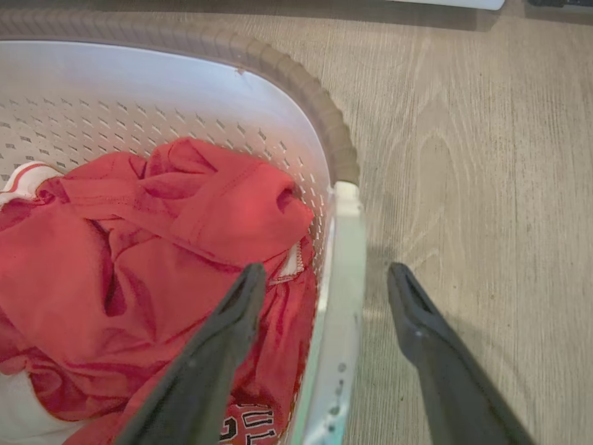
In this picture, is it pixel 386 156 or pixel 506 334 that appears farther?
pixel 386 156

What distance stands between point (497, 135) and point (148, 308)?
1.033 feet

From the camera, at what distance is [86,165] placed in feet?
0.756

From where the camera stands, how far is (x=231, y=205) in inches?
6.82

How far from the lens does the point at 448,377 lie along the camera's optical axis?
0.212 ft

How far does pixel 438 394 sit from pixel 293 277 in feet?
0.491

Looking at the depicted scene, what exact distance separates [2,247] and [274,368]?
20.9 cm

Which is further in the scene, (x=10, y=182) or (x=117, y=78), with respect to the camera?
(x=10, y=182)

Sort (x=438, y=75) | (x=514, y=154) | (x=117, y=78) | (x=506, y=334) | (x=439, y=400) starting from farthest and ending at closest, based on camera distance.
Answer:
1. (x=438, y=75)
2. (x=514, y=154)
3. (x=506, y=334)
4. (x=117, y=78)
5. (x=439, y=400)

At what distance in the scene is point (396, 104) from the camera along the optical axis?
11.21 inches

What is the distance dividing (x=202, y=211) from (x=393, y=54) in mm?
253

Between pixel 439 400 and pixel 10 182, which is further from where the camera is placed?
pixel 10 182

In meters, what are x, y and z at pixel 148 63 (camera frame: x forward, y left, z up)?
(0.153, 0.073, 0.078)

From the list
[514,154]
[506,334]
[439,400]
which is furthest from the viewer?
[514,154]

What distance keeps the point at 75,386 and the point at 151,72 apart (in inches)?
7.84

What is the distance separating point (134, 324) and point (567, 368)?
310 mm

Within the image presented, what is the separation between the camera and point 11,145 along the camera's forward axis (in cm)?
22.1

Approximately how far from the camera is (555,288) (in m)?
0.227

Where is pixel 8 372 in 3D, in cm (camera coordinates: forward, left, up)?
(20.3, 18.8, -9.8)

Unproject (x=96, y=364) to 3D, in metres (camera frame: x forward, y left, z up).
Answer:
(0.193, 0.123, -0.087)

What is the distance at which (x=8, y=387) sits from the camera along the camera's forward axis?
202 mm

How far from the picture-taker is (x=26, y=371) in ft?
0.657

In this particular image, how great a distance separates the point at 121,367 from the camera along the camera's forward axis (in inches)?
7.62
